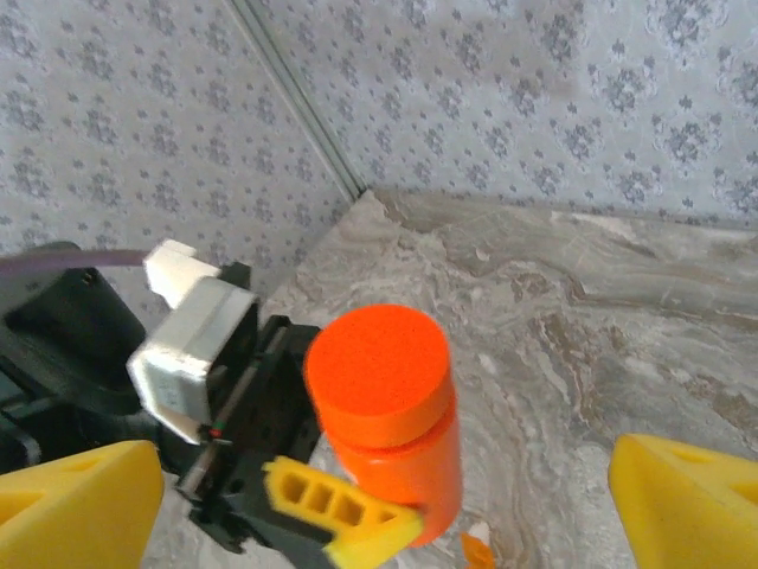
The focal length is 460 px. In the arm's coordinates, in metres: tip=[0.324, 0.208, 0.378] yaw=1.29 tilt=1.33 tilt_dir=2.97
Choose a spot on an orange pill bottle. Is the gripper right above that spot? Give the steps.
Orange pill bottle: pixel (377, 364)
Going straight down, the gripper lands: below the picture
Offset right in the picture: about -0.015 m
Offset up in the picture: about 0.053 m
Picture right, in the arm's axes = (cos(yaw), sin(yaw)) = (cos(1.29), sin(1.29)) = (0.277, 0.961)
Picture up, in the arm's axes = (-sin(yaw), cos(yaw)) = (-0.961, 0.277)
Move = offset right * picture right + offset up * picture up = -0.015 * (0.277, 0.961) + 0.053 * (-0.961, 0.277) = (-0.055, 0.000) m
Goal = tip + move = (0.324, 0.208) + (-0.055, 0.000) = (0.269, 0.208) m
Length of the move = sqrt((-0.055)^2 + 0.000^2) = 0.055 m
Lined up (within 0.02 m)? 0.055 >= 0.02, so no
